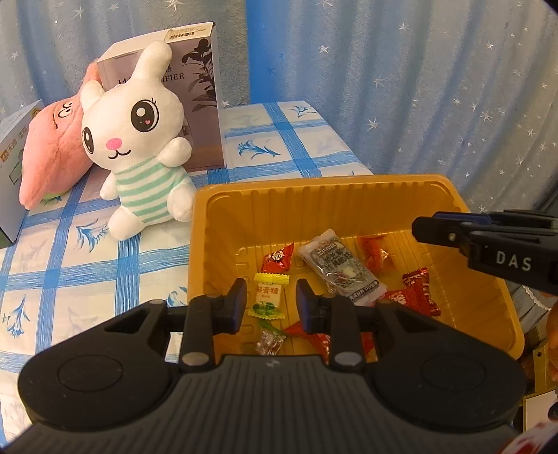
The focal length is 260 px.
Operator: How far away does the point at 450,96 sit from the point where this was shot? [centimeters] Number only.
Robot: 47.0
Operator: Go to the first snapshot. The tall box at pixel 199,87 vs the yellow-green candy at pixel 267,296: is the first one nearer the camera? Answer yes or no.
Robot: No.
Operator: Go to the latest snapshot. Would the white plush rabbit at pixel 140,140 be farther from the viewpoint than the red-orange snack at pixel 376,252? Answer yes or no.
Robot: No.
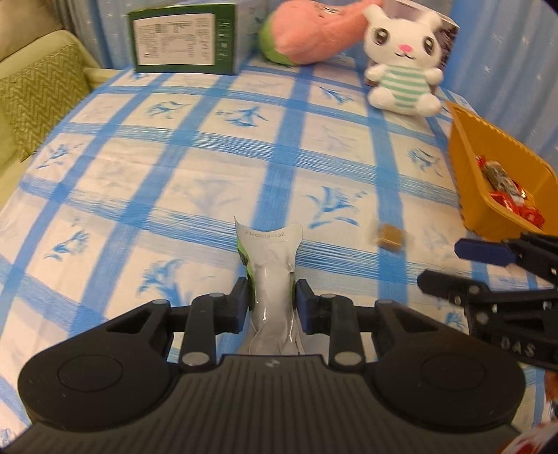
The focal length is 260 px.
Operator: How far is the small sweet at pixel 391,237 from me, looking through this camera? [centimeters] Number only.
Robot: 21.7
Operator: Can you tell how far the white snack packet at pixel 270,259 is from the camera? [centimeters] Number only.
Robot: 15.9
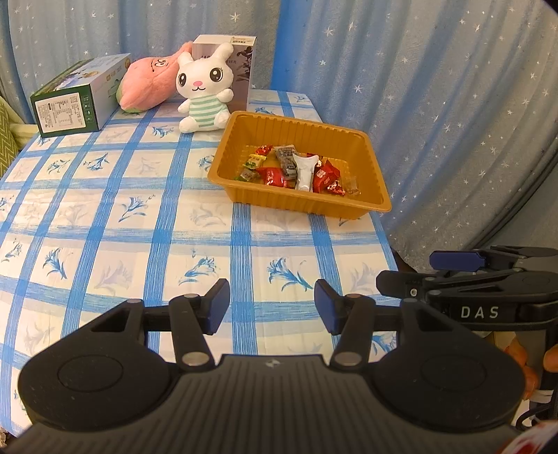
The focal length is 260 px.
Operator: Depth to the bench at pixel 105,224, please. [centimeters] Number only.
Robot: 35.6
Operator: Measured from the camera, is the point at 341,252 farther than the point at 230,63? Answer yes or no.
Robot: No.
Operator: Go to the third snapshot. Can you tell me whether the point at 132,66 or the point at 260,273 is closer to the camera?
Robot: point at 260,273
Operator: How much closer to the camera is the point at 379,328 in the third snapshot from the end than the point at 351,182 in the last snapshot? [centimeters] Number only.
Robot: 38.7
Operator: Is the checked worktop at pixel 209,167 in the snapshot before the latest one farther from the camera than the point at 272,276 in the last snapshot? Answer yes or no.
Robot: No.
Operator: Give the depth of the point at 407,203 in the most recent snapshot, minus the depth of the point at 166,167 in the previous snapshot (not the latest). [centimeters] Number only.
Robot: 78.1
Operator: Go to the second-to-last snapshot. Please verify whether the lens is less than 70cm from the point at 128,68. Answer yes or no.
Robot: Yes.
